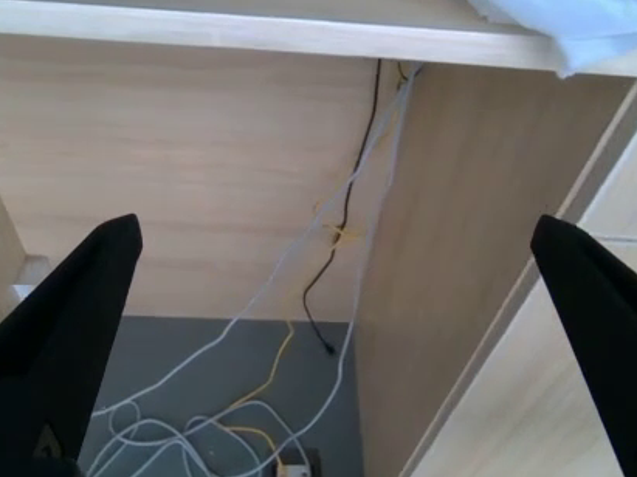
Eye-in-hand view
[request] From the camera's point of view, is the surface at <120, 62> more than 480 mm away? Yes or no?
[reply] Yes
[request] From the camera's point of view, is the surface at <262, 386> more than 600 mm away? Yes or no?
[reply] Yes
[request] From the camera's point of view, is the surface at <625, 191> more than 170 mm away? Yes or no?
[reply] Yes
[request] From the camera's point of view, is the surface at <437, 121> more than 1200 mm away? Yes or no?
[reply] No
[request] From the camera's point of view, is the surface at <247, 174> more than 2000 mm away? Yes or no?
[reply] No
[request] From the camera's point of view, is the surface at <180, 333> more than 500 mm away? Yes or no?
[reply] Yes
